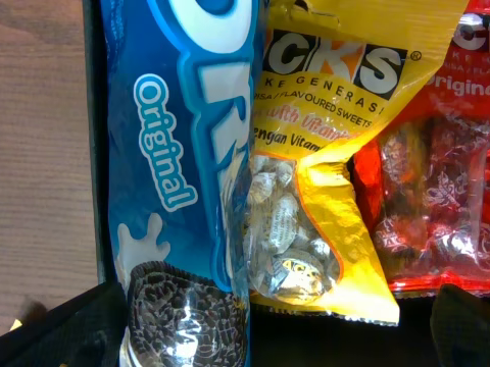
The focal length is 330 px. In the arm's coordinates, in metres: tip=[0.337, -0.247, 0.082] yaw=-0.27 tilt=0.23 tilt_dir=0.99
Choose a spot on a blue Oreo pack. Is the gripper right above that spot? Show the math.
Blue Oreo pack: at (185, 44)
Where the gripper would land: (267, 240)
Gap right in the picture ≈ -0.021 m
Gap up in the picture ≈ 0.069 m
Picture right, in the arm's axes = (cos(yaw), sin(yaw)) = (cos(-0.27), sin(-0.27)) = (0.964, -0.267)
Picture up, in the arm's axes = (-sin(yaw), cos(yaw)) = (0.267, 0.964)
Move = gap right × picture right + gap up × picture up = -0.021 × (0.964, -0.267) + 0.069 × (0.267, 0.964) = (-0.002, 0.072) m
Goal = tip + move = (0.337, -0.247) + (-0.002, 0.072) = (0.335, -0.175) m
Length of the move = √((-0.002)² + 0.072²) = 0.072 m
Lined up (within 0.02 m)? 0.072 ≥ 0.02, so no
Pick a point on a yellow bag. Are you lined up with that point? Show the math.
Yellow bag: at (354, 51)
Where the gripper would land: (267, 240)
Gap right in the picture ≈ 0.030 m
Gap up in the picture ≈ 0.074 m
Picture right, in the arm's axes = (cos(yaw), sin(yaw)) = (cos(-0.27), sin(-0.27)) = (0.964, -0.267)
Picture up, in the arm's axes = (-sin(yaw), cos(yaw)) = (0.267, 0.964)
Move = gap right × picture right + gap up × picture up = 0.030 × (0.964, -0.267) + 0.074 × (0.267, 0.964) = (0.049, 0.063) m
Goal = tip + move = (0.337, -0.247) + (0.049, 0.063) = (0.386, -0.184) m
Length of the move = √(0.049² + 0.063²) = 0.080 m
Lined up (within 0.02 m)? 0.080 ≥ 0.02, so no
